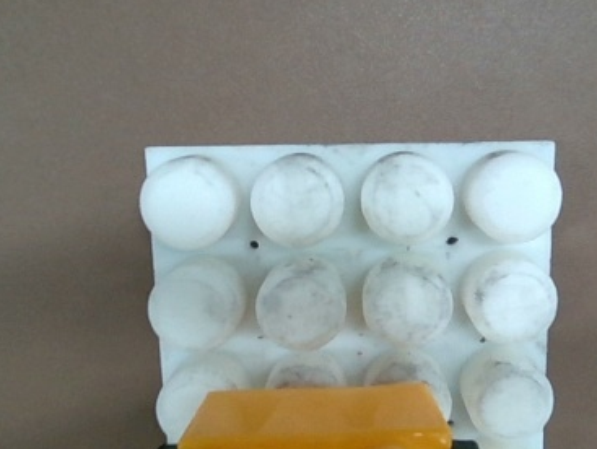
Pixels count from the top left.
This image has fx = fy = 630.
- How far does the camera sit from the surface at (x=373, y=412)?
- ~15.5 centimeters.
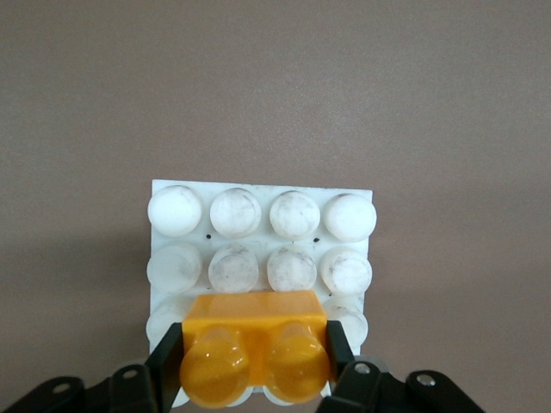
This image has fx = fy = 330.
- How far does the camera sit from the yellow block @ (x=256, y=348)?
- ~14.6 centimeters.
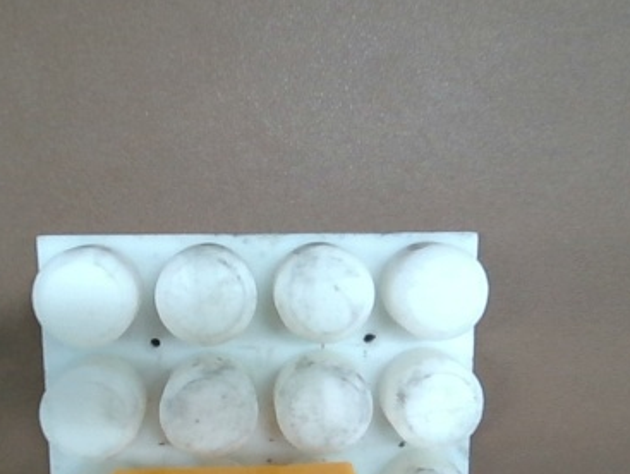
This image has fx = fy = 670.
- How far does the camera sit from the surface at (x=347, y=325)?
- ~17.5 centimeters.
